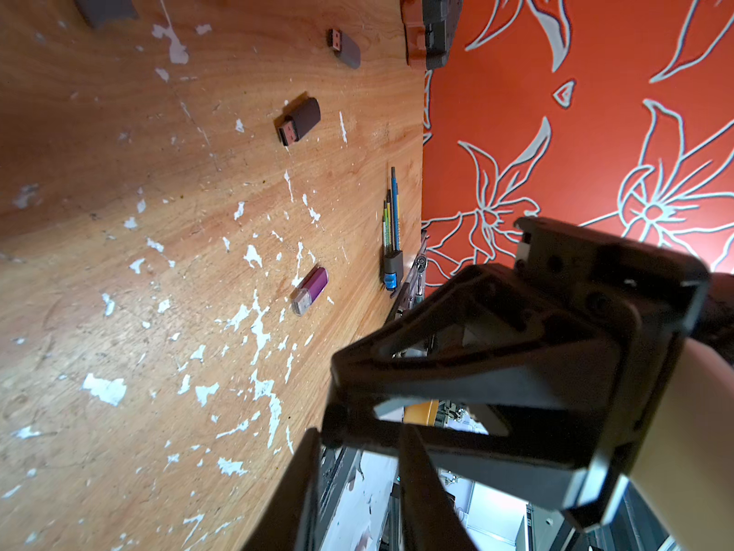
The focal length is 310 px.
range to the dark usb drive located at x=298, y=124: 21.2 cm
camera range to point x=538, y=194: 68.1 cm
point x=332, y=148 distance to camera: 27.8 cm
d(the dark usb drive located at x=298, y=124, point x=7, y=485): 21.0 cm
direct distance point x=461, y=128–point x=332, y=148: 50.3 cm
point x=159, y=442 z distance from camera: 15.2 cm
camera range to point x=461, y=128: 67.5 cm
